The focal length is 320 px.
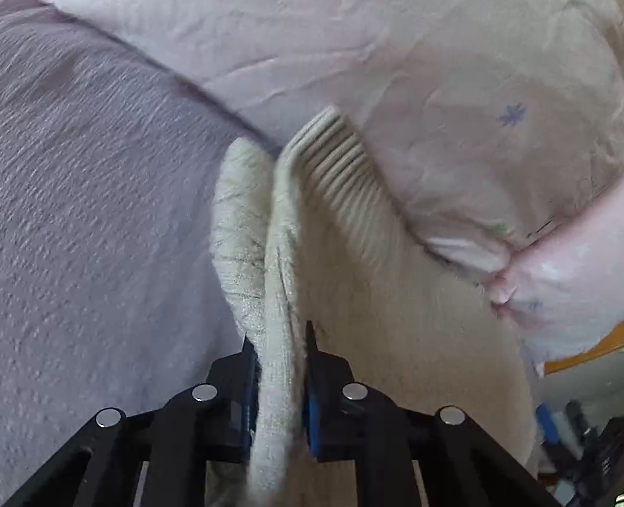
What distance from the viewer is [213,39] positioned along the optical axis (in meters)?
0.127

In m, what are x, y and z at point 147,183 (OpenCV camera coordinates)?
(-0.067, -0.029, 0.116)

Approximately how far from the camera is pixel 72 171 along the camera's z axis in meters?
0.095

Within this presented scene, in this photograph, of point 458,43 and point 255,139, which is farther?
point 255,139

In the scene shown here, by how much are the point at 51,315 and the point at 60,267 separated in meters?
0.017

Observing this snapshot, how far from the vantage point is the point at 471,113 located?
149mm

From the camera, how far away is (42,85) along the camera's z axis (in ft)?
0.297

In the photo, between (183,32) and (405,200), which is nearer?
(183,32)

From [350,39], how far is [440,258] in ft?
0.697

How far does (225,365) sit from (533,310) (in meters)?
0.462

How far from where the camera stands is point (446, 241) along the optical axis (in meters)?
0.261

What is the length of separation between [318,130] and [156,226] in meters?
0.089

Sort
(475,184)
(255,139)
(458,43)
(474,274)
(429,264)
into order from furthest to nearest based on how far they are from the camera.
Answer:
(474,274), (429,264), (475,184), (255,139), (458,43)

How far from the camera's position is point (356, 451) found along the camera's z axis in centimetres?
6.6

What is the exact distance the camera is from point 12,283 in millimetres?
68

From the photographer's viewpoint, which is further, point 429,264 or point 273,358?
point 429,264

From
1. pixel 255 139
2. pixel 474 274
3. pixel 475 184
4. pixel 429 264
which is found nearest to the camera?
pixel 255 139

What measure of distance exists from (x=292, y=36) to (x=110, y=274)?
12.8 cm

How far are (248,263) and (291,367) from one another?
4.3cm

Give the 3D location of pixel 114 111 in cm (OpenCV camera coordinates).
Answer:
(-8.9, -6.7, 11.5)

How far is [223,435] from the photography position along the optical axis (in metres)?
0.066

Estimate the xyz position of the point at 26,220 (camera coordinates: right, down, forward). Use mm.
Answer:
(-99, -12, 77)

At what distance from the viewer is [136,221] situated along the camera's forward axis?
0.353 feet
